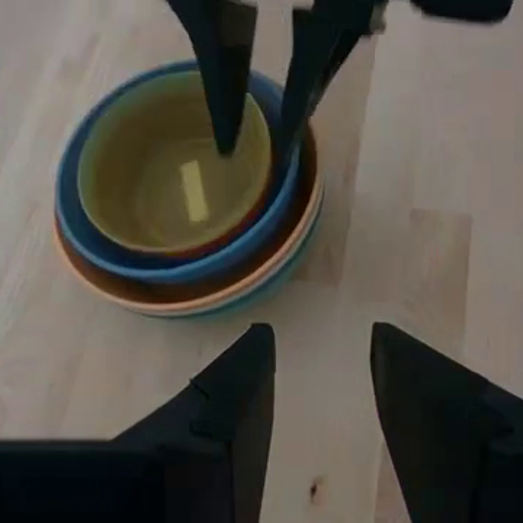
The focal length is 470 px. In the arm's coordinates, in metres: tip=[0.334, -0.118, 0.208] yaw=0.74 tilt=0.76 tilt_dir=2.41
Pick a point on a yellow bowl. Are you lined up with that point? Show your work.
Yellow bowl: at (166, 175)
Going straight down, the gripper lands at: (333, 424)
Error right in the image ≈ -0.108 m
Error up in the image ≈ 0.161 m
Image right, in the arm's axes = (cos(yaw), sin(yaw)) = (cos(0.74), sin(0.74)) = (0.738, 0.674)
Image up, in the arm's axes = (-sin(yaw), cos(yaw)) = (-0.674, 0.738)
Move = error right · image right + error up · image up = -0.108 · (0.738, 0.674) + 0.161 · (-0.674, 0.738) = (-0.188, 0.046) m
Goal = tip + move = (0.334, -0.118) + (-0.188, 0.046) = (0.146, -0.072) m
Length of the move = √((-0.188)² + 0.046²) = 0.194 m
Lined up (within 0.02 m)? 0.194 ≥ 0.02, so no
